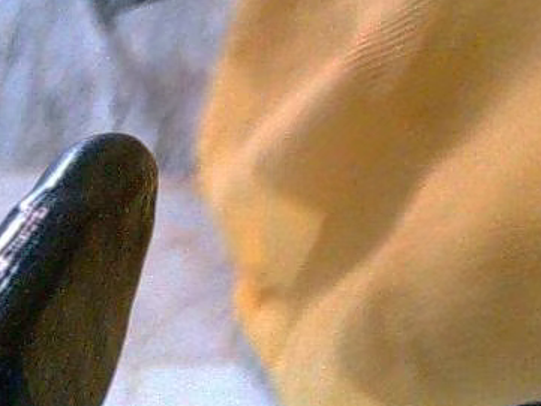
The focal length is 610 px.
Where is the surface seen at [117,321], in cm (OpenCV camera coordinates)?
(-2.2, 1.7, 9.3)

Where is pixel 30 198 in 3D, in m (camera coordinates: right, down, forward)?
(-0.030, -0.001, 0.078)

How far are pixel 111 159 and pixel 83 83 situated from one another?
2.441 ft

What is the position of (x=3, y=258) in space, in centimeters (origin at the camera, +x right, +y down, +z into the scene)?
(-2.8, 0.6, 6.8)

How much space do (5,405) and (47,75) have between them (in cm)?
79.1

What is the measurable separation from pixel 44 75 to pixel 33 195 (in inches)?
30.40

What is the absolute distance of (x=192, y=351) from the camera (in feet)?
2.256

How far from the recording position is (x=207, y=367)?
683 mm

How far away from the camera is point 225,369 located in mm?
683

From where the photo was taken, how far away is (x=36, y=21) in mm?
810

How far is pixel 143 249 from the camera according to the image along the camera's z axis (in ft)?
0.318

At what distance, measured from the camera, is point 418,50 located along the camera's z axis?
2.78 inches

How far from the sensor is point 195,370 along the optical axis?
26.85 inches

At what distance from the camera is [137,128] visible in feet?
2.513

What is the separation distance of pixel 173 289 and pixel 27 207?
0.643 metres

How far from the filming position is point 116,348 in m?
0.095

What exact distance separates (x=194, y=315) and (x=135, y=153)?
2.041ft
